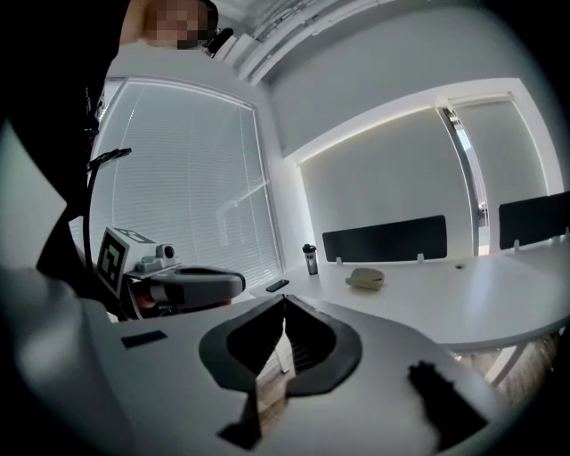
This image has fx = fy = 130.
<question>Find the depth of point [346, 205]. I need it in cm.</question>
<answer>106.0 cm or so.</answer>
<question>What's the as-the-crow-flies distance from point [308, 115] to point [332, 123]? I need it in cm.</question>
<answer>Best guess: 30.5 cm.</answer>
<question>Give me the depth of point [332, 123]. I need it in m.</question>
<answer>Its depth is about 0.898 m.</answer>
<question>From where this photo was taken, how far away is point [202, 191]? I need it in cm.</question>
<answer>I'd say 76.2 cm.</answer>
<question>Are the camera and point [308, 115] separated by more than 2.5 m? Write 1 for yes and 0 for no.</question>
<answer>0</answer>
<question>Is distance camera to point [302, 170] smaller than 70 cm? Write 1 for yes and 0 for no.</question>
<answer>0</answer>
